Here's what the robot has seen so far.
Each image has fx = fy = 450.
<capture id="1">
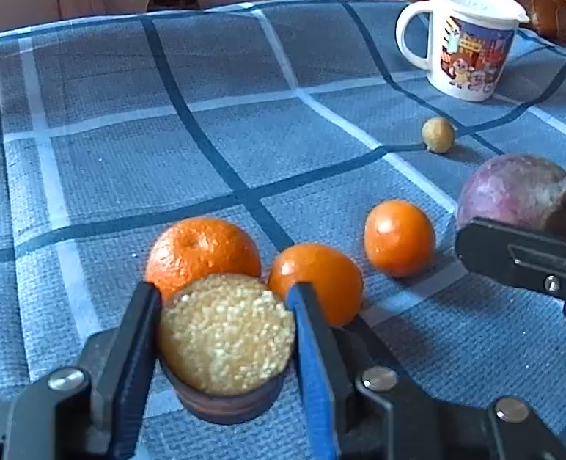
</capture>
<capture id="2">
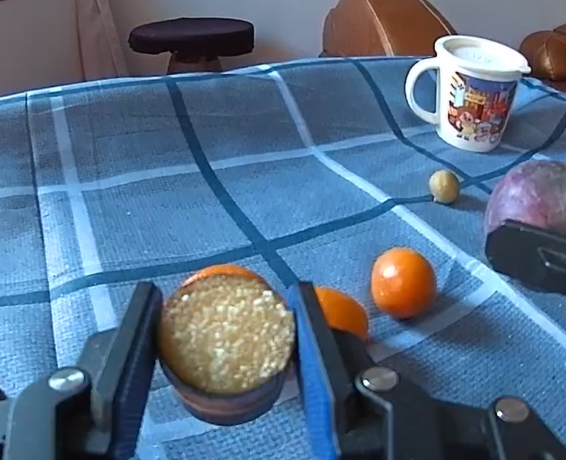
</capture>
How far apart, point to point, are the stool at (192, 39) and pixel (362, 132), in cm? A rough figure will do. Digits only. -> 166
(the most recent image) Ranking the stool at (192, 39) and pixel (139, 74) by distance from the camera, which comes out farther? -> pixel (139, 74)
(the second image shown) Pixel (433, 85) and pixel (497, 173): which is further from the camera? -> pixel (433, 85)
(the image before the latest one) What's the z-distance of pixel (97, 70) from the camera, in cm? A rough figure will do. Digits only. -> 30
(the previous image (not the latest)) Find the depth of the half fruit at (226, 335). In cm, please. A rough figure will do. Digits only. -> 10
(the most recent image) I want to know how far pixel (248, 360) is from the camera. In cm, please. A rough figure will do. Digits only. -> 10
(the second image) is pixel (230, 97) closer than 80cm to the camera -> Yep
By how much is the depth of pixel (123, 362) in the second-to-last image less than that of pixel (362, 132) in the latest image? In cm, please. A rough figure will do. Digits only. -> 34
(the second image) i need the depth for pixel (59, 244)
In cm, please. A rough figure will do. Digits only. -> 26
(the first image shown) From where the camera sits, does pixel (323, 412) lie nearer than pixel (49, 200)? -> Yep
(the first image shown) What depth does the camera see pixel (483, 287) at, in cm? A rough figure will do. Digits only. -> 21
